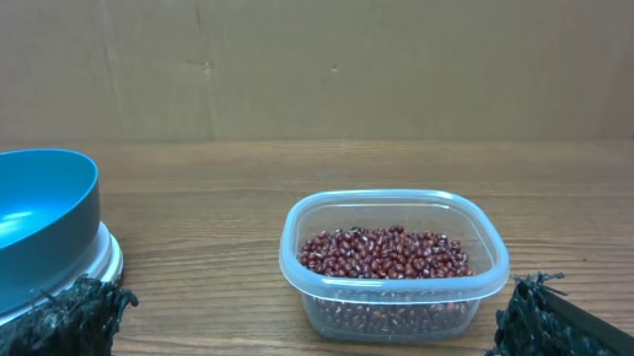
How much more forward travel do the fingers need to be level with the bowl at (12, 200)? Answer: 0.242m
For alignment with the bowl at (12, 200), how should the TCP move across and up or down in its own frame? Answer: left 0.283m, down 0.119m
